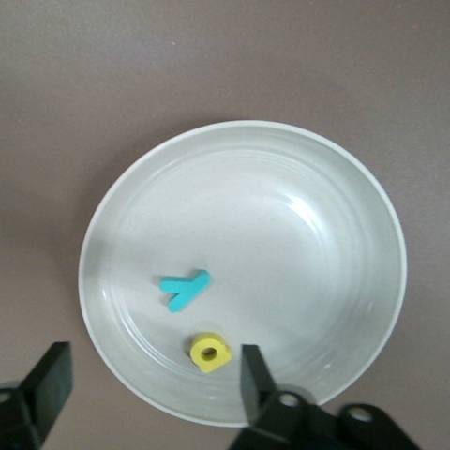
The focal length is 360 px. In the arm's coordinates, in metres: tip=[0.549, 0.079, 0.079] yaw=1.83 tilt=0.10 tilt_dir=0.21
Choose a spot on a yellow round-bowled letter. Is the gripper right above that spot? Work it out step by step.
Yellow round-bowled letter: pixel (209, 352)
Spot straight below the gripper: (165, 292)
Gap right in the picture ≈ 0.031 m
Gap up in the picture ≈ -0.048 m
Picture right, in the arm's axes = (cos(yaw), sin(yaw)) = (cos(1.83), sin(1.83)) = (-0.256, 0.967)
Picture up, in the arm's axes = (-sin(yaw), cos(yaw)) = (-0.967, -0.256)
Move = gap right × picture right + gap up × picture up = 0.031 × (-0.256, 0.967) + (-0.048) × (-0.967, -0.256) = (0.038, 0.042) m
Target = tip + move = (0.549, 0.079) + (0.038, 0.042) = (0.587, 0.121) m
Length of the move = √(0.038² + 0.042²) = 0.057 m
Lined up (within 0.02 m)? 0.057 ≥ 0.02, so no
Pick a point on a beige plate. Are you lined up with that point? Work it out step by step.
Beige plate: pixel (302, 244)
Spot straight below the gripper: (165, 292)
Gap right in the picture ≈ 0.090 m
Gap up in the picture ≈ 0.030 m
Picture right, in the arm's axes = (cos(yaw), sin(yaw)) = (cos(1.83), sin(1.83)) = (-0.256, 0.967)
Picture up, in the arm's axes = (-sin(yaw), cos(yaw)) = (-0.967, -0.256)
Move = gap right × picture right + gap up × picture up = 0.090 × (-0.256, 0.967) + 0.030 × (-0.967, -0.256) = (-0.052, 0.079) m
Target = tip + move = (0.549, 0.079) + (-0.052, 0.079) = (0.497, 0.158) m
Length of the move = √((-0.052)² + 0.079²) = 0.095 m
Lined up (within 0.02 m)? 0.095 ≥ 0.02, so no
